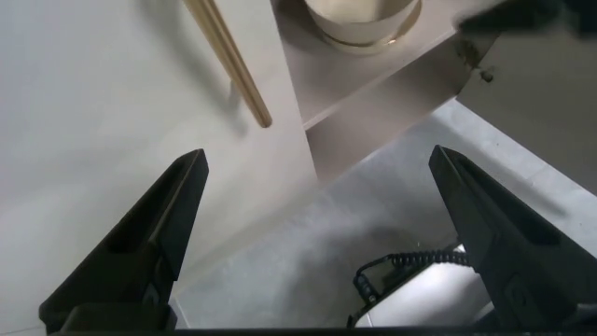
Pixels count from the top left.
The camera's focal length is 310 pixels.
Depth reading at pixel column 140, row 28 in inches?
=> 6.0
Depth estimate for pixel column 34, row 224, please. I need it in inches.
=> 9.1
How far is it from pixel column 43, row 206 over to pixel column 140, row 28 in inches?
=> 6.3
